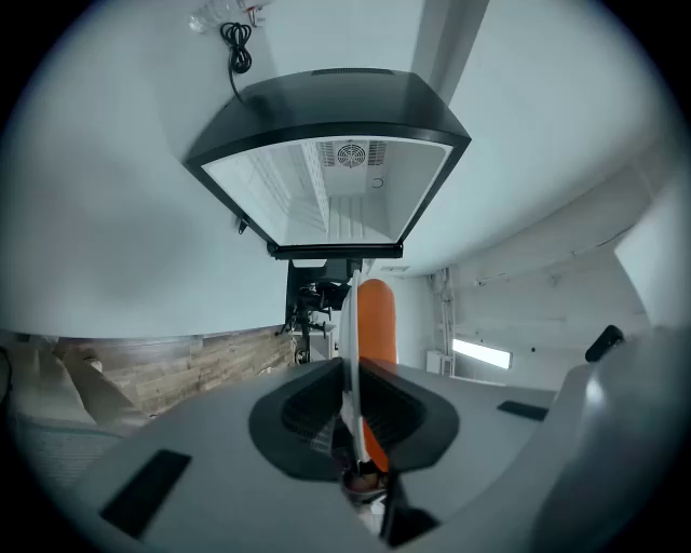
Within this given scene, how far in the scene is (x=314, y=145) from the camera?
0.302 m

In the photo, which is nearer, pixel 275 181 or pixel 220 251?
pixel 220 251

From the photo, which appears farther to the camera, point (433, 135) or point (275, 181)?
point (275, 181)

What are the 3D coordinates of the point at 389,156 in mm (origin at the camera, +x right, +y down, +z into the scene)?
(129, -384, 434)

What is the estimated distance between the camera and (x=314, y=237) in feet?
1.857

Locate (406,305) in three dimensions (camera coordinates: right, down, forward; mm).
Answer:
(1462, 678, 3921)

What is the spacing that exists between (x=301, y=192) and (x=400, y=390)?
2.288 ft

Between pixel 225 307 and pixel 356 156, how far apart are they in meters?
0.601

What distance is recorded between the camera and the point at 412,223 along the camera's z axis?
42.7 cm

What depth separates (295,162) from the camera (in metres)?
0.469

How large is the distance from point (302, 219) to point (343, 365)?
1.890 ft

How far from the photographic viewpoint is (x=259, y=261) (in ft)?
1.802

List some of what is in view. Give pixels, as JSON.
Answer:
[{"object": "orange food", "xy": [377, 317]}, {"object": "plate", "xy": [348, 324]}]

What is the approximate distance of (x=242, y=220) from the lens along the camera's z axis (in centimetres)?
39.9

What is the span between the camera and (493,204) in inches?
34.65

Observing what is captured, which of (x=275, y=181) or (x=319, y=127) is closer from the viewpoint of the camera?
(x=319, y=127)

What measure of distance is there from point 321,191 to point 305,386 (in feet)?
1.550

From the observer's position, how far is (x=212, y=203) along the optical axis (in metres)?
0.314
